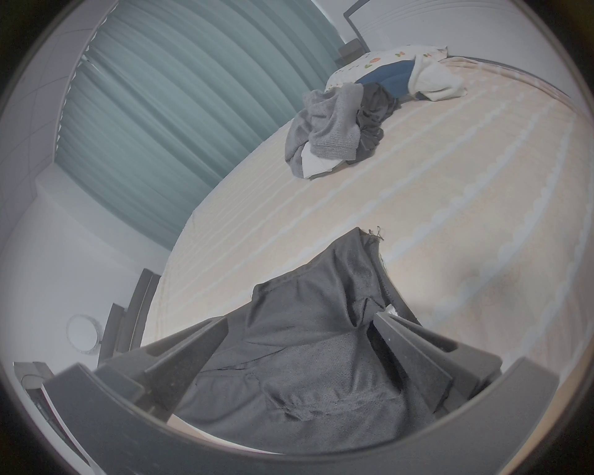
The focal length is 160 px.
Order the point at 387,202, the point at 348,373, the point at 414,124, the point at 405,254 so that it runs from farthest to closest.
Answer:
the point at 414,124, the point at 387,202, the point at 405,254, the point at 348,373

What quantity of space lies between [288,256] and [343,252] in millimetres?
99

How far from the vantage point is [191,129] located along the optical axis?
3.604 ft

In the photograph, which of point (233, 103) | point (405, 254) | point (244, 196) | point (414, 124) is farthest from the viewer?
point (233, 103)

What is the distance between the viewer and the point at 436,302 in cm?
10.9

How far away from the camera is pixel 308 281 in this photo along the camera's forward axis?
0.199m

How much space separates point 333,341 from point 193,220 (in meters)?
1.237

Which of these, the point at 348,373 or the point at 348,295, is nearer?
the point at 348,373

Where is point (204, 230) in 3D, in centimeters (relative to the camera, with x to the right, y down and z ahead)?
(-43.4, -3.3, 68.9)

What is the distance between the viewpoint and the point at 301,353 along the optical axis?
0.509 feet

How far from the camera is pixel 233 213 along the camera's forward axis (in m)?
0.533

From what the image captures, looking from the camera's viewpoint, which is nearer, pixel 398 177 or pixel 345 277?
pixel 345 277

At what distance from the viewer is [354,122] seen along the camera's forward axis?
25.9 cm

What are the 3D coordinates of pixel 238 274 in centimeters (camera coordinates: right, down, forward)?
(-12.0, 7.6, 31.9)

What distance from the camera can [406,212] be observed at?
17.1 cm

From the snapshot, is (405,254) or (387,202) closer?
(405,254)

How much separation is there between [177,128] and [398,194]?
1.761m

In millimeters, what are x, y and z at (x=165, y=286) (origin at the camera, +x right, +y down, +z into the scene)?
(-717, 265, 704)

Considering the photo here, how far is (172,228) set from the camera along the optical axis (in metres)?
1.866

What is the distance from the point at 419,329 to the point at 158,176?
6.999ft

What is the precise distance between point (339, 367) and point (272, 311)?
0.377 ft

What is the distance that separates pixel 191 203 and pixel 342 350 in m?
2.053

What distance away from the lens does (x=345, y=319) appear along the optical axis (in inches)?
5.68
